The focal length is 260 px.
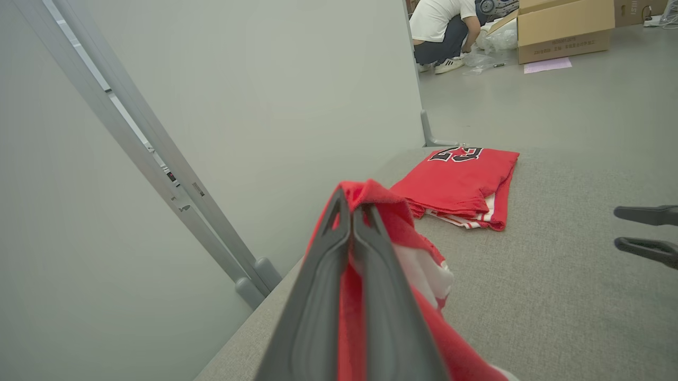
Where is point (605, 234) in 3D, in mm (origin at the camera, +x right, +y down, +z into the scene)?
(347, 68, 319)

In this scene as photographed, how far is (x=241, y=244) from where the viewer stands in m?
0.64

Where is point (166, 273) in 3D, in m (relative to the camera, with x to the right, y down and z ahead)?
(-0.350, 0.187, 0.515)

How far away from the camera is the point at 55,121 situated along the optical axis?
0.38 metres

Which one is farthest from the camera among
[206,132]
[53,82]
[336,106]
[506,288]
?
[336,106]

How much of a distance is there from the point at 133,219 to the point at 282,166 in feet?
1.13

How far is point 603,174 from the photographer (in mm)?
405

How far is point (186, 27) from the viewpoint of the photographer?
0.50 metres

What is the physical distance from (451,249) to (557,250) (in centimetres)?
12.8

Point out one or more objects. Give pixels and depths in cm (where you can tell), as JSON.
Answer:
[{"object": "person", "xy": [440, 32]}, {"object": "cardboard box", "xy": [562, 27]}, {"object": "metal post", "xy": [169, 146], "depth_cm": 50.2}]

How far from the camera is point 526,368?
0.23 meters

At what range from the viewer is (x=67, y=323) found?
40.5cm

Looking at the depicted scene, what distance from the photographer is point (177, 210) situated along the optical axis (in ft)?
1.71

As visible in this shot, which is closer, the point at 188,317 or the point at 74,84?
the point at 74,84

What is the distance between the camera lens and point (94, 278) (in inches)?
16.90

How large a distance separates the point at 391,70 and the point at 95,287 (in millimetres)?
1086

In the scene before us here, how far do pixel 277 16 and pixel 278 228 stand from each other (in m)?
0.55

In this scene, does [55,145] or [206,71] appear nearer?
[55,145]
